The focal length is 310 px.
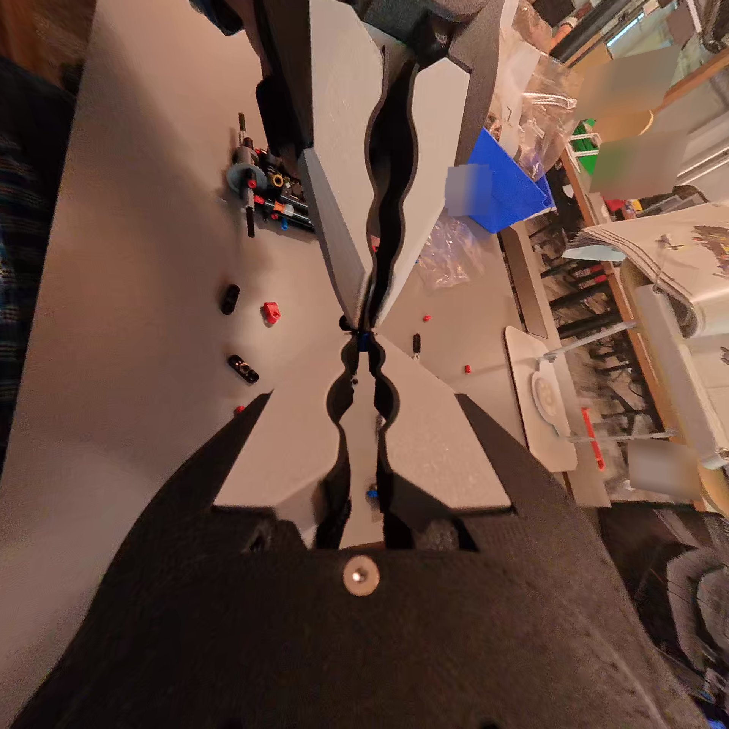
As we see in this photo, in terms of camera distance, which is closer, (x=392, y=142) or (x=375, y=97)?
(x=375, y=97)

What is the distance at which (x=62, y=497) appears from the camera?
0.139m

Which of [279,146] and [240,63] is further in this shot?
[240,63]

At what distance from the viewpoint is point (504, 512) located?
6.3cm

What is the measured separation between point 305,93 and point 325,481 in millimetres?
114

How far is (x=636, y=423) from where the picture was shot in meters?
3.625

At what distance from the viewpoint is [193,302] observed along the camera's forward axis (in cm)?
20.0

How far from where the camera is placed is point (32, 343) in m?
0.147

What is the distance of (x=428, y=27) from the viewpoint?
10.8cm

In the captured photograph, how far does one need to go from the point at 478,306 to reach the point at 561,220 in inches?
68.24

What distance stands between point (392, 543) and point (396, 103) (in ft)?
0.888

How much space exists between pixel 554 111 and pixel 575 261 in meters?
1.268

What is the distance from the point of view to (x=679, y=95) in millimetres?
4989

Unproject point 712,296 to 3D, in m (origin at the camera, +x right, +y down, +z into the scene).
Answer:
(0.381, -0.074, 0.335)

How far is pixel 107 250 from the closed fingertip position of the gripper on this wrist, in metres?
0.161

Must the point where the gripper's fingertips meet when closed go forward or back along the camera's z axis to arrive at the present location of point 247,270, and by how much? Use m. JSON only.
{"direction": "forward", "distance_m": 0.080}

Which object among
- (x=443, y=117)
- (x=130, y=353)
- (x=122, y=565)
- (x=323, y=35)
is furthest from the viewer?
(x=130, y=353)

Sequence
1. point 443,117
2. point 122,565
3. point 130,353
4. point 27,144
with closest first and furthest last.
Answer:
point 122,565 < point 443,117 < point 130,353 < point 27,144

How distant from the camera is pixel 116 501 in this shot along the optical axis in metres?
0.150

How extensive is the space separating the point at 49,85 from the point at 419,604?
439 millimetres

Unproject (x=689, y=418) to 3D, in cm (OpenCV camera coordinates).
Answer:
(35.4, 5.9, 33.3)

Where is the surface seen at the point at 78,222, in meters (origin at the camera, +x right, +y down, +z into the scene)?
(-0.162, -0.080, 0.173)

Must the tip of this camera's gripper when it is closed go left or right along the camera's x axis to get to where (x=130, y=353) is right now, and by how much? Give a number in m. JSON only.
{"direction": "left", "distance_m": 0.131}

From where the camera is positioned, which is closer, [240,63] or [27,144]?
[27,144]

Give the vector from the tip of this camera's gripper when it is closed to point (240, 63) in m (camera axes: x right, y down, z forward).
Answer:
(-0.118, -0.270, 0.137)

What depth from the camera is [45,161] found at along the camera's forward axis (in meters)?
0.224

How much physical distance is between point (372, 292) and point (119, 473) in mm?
155
